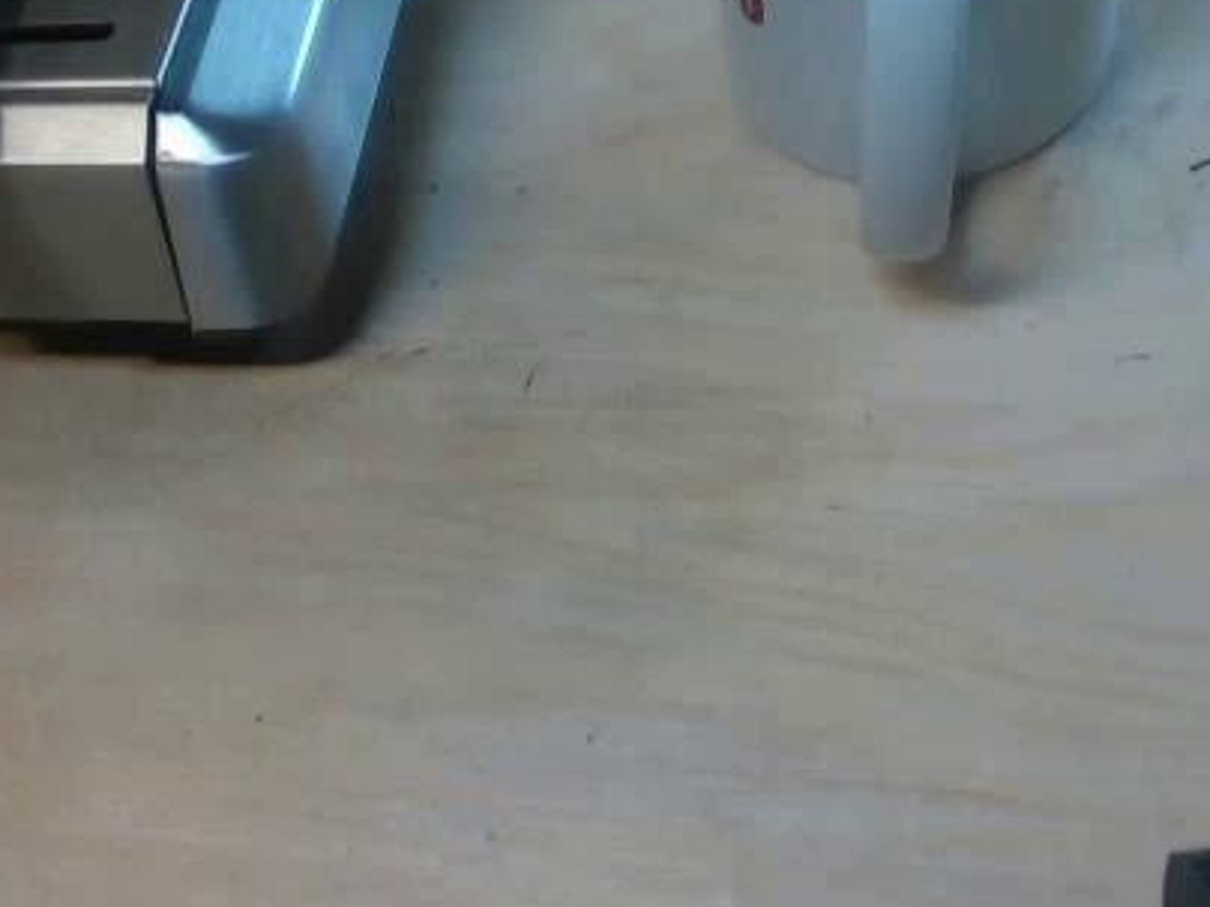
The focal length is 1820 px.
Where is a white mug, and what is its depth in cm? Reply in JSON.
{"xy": [920, 7], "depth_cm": 29.4}
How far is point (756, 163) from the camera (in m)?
0.381
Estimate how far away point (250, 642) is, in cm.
33.7
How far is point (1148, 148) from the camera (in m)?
0.366
